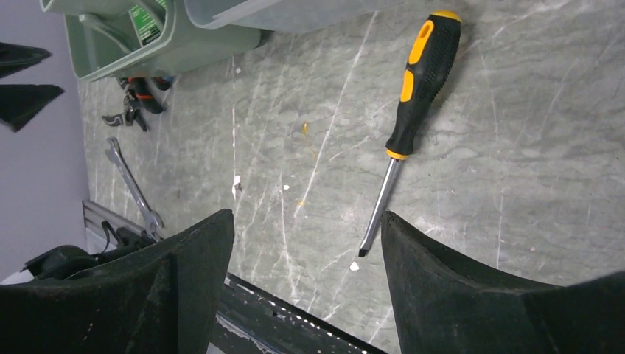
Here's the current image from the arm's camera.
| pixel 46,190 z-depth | 66.8 cm |
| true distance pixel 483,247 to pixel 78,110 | 80.8 cm |
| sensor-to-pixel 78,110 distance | 68.5 cm |
